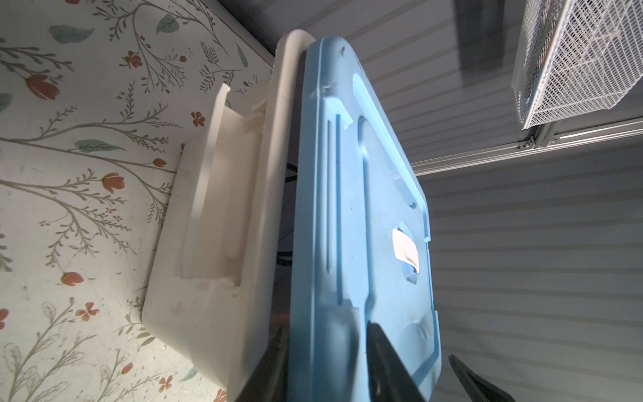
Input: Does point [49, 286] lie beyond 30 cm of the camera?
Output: No
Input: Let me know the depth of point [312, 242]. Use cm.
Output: About 11.0 cm
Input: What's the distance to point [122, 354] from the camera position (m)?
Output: About 0.199 m
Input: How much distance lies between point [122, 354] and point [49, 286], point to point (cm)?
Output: About 7.3 cm
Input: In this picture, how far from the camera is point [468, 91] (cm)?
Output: About 51.0 cm
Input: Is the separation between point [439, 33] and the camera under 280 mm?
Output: No
